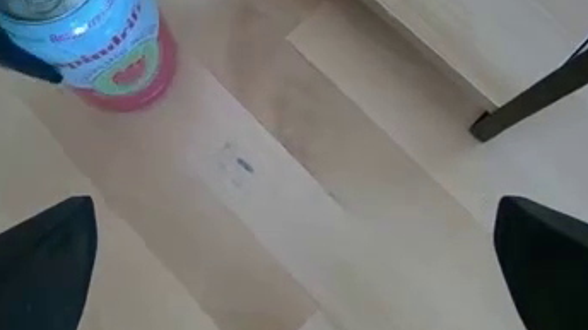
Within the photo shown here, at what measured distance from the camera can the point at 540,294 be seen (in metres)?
0.104

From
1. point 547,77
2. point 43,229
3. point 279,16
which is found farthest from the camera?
point 279,16

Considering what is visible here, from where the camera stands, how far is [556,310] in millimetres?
98

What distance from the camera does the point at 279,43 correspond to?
0.332 m

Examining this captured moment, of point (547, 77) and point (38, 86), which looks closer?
point (547, 77)

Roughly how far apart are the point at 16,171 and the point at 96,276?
0.079m

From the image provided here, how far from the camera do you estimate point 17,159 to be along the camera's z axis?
31.9 cm

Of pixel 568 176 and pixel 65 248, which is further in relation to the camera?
pixel 568 176

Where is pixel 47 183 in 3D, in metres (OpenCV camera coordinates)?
(-0.144, 0.011, 0.316)

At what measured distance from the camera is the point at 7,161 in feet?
1.045

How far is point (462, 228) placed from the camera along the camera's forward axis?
31.3 centimetres

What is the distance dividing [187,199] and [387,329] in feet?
0.423

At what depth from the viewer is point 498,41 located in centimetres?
28.6

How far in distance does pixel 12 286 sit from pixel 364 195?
256 mm

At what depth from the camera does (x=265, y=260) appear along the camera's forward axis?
1.016 feet

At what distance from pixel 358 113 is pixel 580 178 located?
12.6cm

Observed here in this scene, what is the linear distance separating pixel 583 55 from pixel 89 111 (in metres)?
0.256

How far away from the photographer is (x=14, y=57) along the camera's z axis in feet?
0.713

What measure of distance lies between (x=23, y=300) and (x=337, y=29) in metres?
0.284

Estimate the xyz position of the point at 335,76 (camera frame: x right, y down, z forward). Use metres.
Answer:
(0.024, -0.053, 0.329)

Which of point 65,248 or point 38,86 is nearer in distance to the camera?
point 65,248

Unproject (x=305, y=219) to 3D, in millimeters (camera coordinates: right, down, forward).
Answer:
(5, 30, 314)

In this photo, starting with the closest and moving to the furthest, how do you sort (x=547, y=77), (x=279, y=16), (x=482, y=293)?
1. (x=547, y=77)
2. (x=482, y=293)
3. (x=279, y=16)
